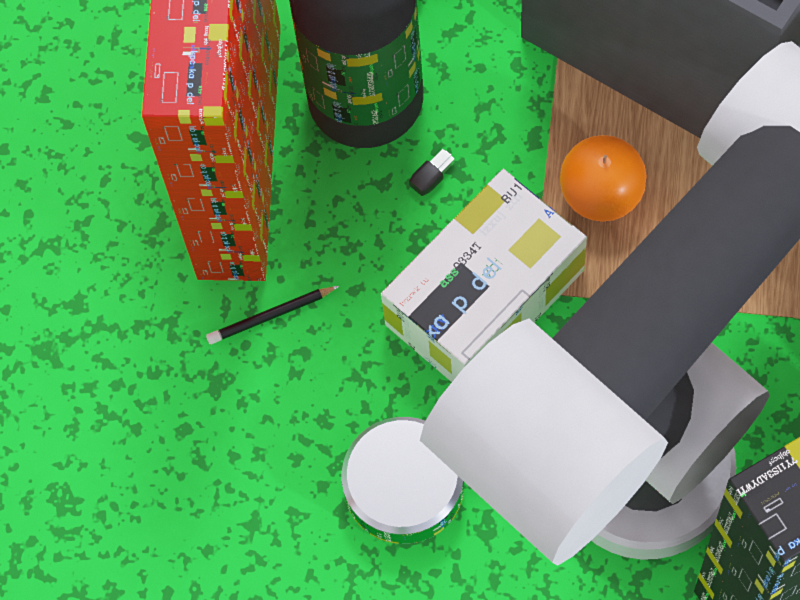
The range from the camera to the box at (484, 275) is 1.65 m.
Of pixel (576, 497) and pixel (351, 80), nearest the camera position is pixel (576, 497).
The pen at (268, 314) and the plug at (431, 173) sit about 0.16 m from each other.
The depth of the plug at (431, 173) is 1.74 m.
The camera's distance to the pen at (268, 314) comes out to 1.71 m.
